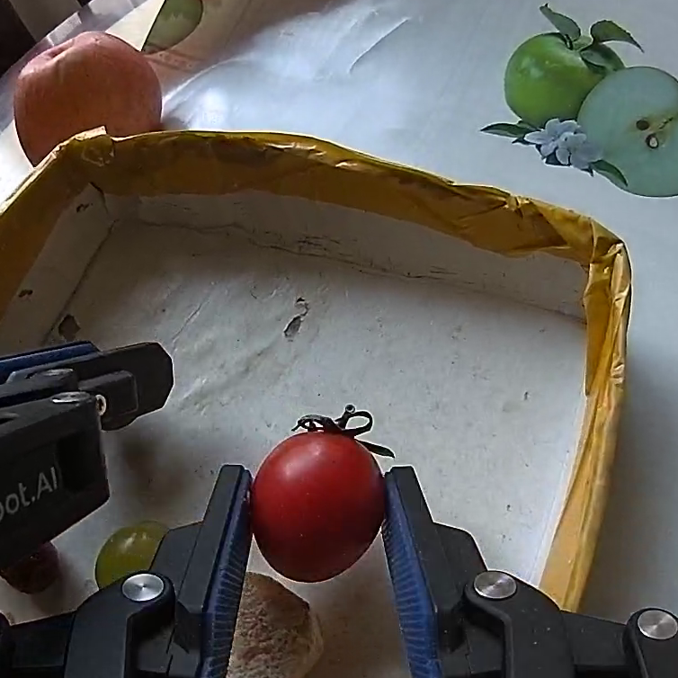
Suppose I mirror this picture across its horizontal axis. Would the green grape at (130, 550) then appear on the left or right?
left

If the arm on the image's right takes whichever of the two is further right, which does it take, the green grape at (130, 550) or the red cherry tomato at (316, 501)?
the red cherry tomato

